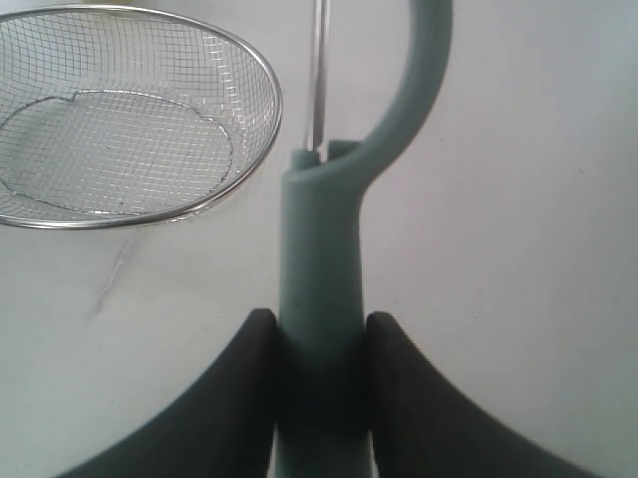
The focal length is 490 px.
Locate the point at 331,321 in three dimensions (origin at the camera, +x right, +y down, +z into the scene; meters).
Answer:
(0.003, 0.024, 0.115)

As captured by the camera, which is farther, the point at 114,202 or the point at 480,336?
the point at 114,202

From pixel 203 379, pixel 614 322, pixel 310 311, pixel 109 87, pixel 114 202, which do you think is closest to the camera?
pixel 203 379

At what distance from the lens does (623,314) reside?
341 millimetres

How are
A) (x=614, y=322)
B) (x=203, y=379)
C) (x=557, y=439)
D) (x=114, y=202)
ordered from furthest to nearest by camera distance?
(x=114, y=202)
(x=614, y=322)
(x=557, y=439)
(x=203, y=379)

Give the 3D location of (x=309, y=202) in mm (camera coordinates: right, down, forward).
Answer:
(-2, -4, 116)

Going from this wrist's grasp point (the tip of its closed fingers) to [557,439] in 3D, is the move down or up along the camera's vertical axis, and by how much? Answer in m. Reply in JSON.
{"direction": "down", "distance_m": 0.104}

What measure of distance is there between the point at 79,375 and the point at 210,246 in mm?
122

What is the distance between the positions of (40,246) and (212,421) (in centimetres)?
36.3

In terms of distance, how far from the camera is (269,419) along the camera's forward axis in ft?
0.34

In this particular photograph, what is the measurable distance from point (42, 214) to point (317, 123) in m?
0.23

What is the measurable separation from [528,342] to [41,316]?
33.8 cm

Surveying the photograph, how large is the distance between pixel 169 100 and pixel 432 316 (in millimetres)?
293

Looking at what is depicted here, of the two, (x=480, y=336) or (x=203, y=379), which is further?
(x=480, y=336)

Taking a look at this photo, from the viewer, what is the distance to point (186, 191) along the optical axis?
15.58 inches

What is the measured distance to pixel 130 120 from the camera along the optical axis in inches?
17.14

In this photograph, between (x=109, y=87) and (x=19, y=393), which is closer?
(x=19, y=393)

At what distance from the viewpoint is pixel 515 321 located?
13.39 inches

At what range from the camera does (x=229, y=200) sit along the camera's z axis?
0.40 meters

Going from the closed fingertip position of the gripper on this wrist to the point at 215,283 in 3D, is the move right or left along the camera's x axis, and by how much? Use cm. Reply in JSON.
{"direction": "left", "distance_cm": 7.4}

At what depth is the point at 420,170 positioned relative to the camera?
0.40m

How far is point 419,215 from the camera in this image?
0.38m

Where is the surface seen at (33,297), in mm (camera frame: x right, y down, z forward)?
(-205, 57, 358)

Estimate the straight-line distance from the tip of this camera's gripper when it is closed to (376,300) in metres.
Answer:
0.23

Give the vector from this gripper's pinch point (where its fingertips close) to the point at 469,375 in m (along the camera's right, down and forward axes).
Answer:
(0.099, 0.071, 0.203)

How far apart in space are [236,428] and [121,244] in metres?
0.34

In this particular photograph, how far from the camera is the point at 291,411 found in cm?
11.1
